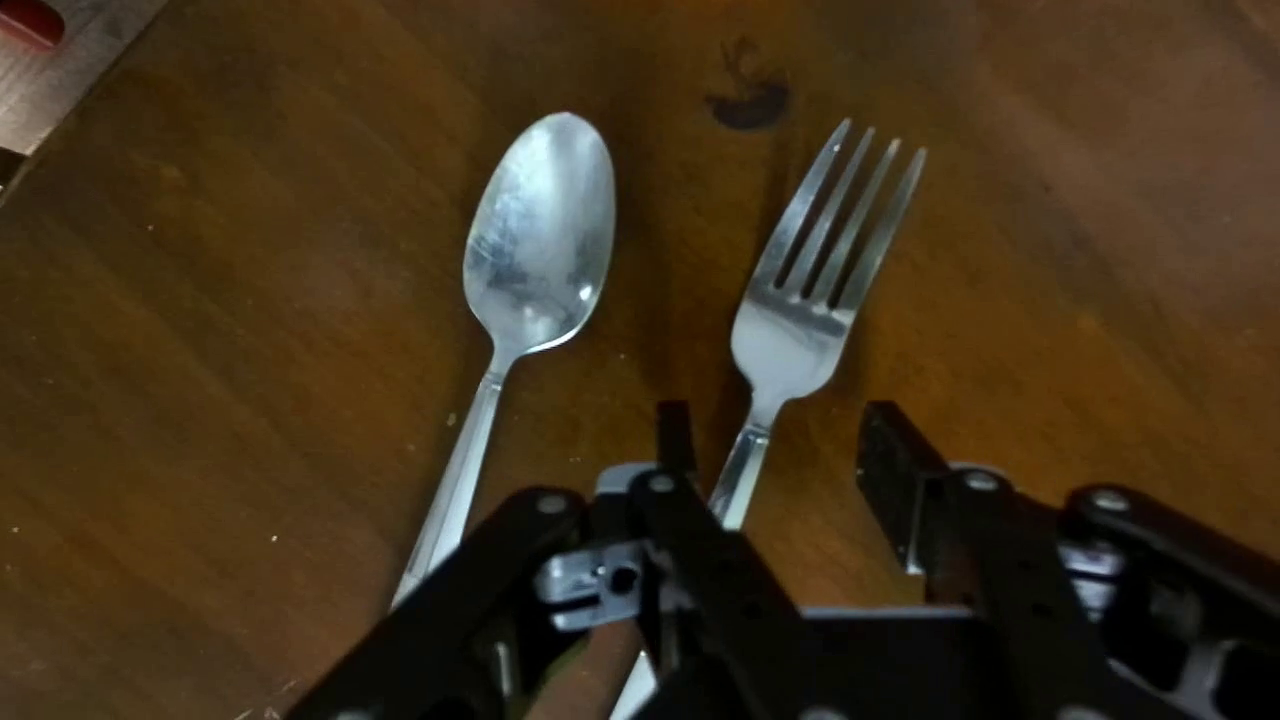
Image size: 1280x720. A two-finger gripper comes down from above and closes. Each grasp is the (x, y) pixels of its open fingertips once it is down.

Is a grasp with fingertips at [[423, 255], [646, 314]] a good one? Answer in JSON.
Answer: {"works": true}

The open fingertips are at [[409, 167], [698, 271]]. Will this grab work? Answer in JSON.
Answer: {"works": true}

